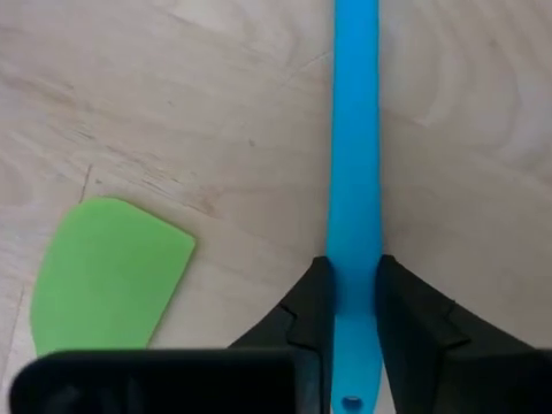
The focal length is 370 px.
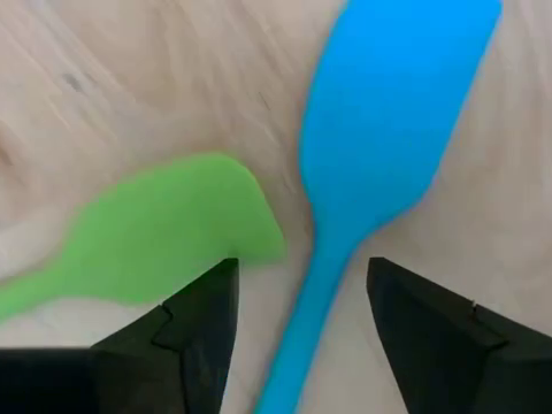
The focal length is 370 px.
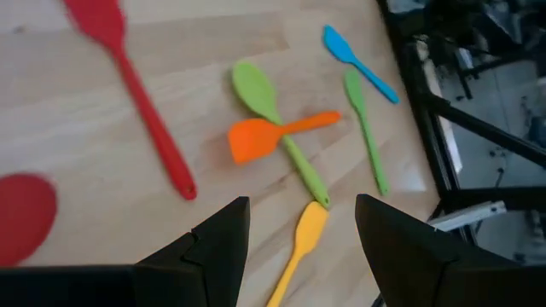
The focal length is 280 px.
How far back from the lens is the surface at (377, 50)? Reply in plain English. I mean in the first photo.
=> It's about 3.7 inches away.
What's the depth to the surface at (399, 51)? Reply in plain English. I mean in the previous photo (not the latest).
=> Looks like 3.8 inches.
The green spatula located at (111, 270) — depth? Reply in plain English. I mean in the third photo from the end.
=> Close to 4.3 inches.
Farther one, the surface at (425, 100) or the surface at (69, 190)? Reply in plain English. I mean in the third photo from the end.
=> The surface at (69, 190) sits farther back.
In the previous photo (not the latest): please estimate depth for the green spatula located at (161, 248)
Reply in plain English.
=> Somewhere near 4.5 inches.
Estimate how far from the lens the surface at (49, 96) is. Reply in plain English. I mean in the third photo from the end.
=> The depth is 4.4 inches.
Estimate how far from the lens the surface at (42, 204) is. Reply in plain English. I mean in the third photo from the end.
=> 4.7 inches or so.
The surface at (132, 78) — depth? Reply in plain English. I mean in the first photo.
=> The surface at (132, 78) sits about 4.2 inches away.
